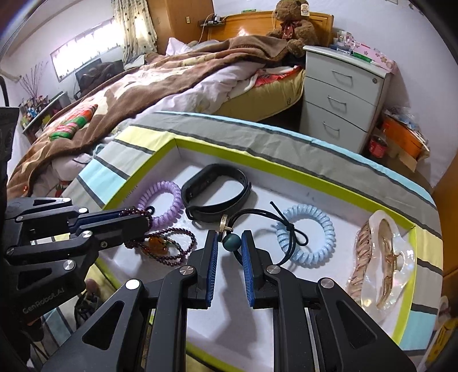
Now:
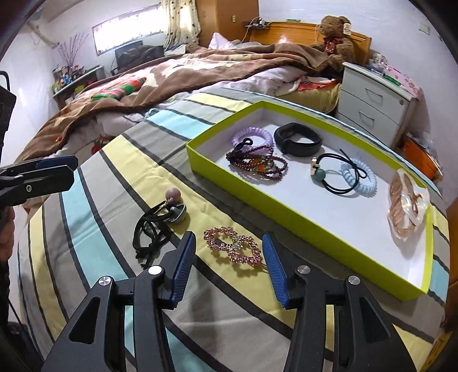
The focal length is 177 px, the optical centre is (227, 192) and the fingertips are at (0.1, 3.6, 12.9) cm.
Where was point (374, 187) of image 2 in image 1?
[327, 249]
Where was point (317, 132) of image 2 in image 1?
[245, 172]
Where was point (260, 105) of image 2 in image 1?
[173, 145]
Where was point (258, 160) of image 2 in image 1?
[157, 240]
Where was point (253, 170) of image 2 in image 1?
[151, 254]
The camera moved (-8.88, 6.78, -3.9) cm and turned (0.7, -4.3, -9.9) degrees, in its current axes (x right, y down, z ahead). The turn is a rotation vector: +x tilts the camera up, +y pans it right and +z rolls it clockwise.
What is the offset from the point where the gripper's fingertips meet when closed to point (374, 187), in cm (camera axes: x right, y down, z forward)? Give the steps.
Same point in image 1: (327, 249)
Lens distortion: too large to triangulate
Depth ≈ 15.2 cm
Right of the camera ≈ 17.0 cm
Down from the camera ≈ -0.6 cm
From the fingertips = (right, down, depth) - fingertips = (17.0, -0.6, 15.2) - (0.1, 3.6, 12.9) = (16.9, -4.2, 2.3) cm
Would the fingertips close on that exact spot? no
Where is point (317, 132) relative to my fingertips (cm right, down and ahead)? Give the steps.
Same point in image 1: (245, 172)
Lens distortion: too large to triangulate
Depth ≈ 20.7 cm
Right of the camera ≈ 12.2 cm
Down from the camera ≈ -8.2 cm
From the fingertips = (right, down, depth) - fingertips = (12.2, -8.2, 20.7) - (0.1, 3.6, 12.9) = (12.1, -11.8, 7.8) cm
Would the fingertips close on that exact spot? no
